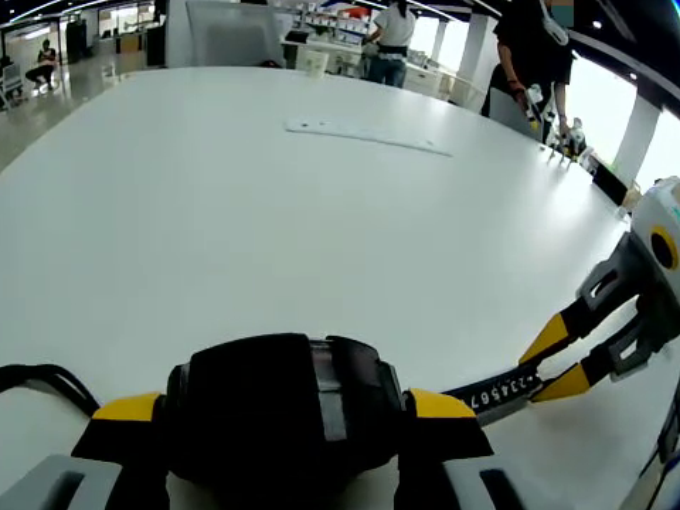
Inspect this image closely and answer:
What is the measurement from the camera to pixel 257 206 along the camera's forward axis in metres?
0.267

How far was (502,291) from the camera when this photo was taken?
0.263 meters

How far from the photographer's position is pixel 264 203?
272 millimetres

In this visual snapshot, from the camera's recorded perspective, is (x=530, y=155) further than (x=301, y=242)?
Yes

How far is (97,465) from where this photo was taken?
0.043m

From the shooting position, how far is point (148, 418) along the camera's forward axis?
2.80 inches

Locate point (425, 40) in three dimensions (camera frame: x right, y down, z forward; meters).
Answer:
(1.988, -4.408, 4.897)

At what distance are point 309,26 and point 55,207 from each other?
19.827ft

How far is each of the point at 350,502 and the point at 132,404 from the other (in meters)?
0.117

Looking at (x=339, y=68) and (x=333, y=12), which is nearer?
(x=339, y=68)

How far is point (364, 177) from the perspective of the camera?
354 mm

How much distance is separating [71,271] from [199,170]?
0.581ft

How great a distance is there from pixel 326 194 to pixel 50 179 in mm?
350

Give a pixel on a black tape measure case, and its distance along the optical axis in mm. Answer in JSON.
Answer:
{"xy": [281, 411], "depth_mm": 66}

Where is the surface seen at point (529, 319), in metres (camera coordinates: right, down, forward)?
(0.186, 0.061, 0.244)

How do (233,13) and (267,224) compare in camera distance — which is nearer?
(267,224)

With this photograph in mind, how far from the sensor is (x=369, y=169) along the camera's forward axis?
37.6cm

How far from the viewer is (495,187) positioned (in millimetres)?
463
